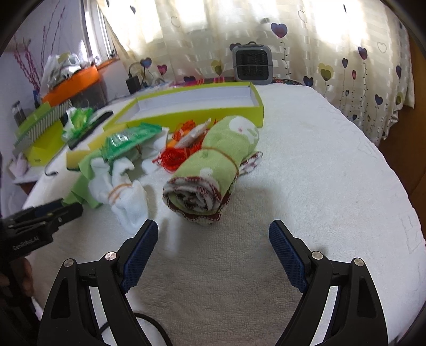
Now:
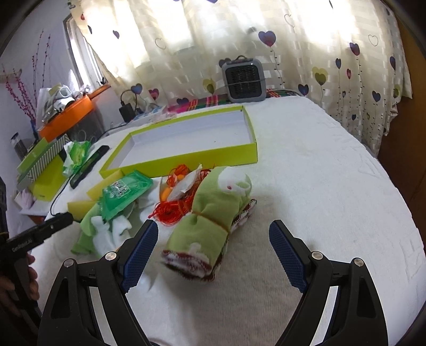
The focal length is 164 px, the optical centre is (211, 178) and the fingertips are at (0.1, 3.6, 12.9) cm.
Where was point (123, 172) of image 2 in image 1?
[128, 125]
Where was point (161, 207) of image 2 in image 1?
[166, 153]
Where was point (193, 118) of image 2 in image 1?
[201, 89]
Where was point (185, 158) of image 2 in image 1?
[194, 114]
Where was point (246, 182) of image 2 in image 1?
[255, 131]
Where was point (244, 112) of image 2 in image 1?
[251, 87]
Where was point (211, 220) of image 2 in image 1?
[223, 154]
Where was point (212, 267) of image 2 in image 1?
[220, 201]
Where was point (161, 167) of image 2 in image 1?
[169, 120]
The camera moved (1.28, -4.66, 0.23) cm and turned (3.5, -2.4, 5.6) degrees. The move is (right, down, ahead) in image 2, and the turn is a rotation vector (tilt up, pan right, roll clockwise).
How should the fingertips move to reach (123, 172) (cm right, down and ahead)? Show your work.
Match in image 1: (128, 125)
Lens distortion: too large to triangulate
Estimated depth ~ 24.4 cm
Right of the camera ~ -14.7 cm
Down from the camera ~ -1.1 cm
Offset = (right, down, depth) - fingertips = (-14.7, -1.1, 24.4) - (0.1, 3.6, 12.9) = (-14.8, -4.7, 11.5) cm
Between the fingers? no
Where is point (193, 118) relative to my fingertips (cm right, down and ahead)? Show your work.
Match in image 1: (201, 89)
Lens distortion: too large to triangulate
Estimated depth ~ 33.2 cm
Right of the camera ~ -3.8 cm
Down from the camera ~ -12.8 cm
Offset = (right, down, depth) - fingertips = (-3.8, -12.8, 33.2) - (0.1, 3.6, 12.9) = (-3.9, -16.4, 20.3) cm
Between the fingers? no
